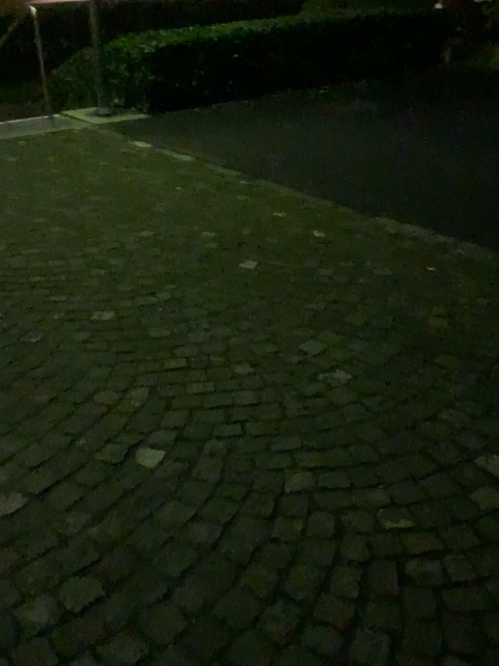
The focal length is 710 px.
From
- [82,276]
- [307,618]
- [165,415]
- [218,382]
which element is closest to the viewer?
[307,618]

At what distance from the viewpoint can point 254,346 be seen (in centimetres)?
270

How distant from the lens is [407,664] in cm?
147

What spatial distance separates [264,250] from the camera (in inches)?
142

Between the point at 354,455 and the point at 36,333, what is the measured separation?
143 centimetres

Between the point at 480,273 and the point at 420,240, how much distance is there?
0.48 meters

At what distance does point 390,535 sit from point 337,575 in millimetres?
200

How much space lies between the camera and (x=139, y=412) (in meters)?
2.31

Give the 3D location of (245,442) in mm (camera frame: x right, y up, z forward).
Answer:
(-14, -334, 2152)

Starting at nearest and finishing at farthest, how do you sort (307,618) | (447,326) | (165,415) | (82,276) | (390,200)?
(307,618)
(165,415)
(447,326)
(82,276)
(390,200)

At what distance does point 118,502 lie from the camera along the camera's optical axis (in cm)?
192

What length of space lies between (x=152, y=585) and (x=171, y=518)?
225 mm

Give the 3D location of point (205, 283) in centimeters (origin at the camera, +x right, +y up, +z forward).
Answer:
(-20, 23, 324)

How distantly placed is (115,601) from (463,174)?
3.97 metres

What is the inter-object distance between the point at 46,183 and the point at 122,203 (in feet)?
2.57

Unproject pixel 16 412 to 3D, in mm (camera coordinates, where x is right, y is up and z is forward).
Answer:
(-773, -264, 2327)

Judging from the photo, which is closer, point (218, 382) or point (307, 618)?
point (307, 618)

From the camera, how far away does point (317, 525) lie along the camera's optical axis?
1833 mm

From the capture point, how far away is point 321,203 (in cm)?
426

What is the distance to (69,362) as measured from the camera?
2609mm

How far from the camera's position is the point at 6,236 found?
3.85m

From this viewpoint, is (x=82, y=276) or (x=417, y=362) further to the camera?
(x=82, y=276)

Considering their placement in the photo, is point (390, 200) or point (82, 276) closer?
point (82, 276)
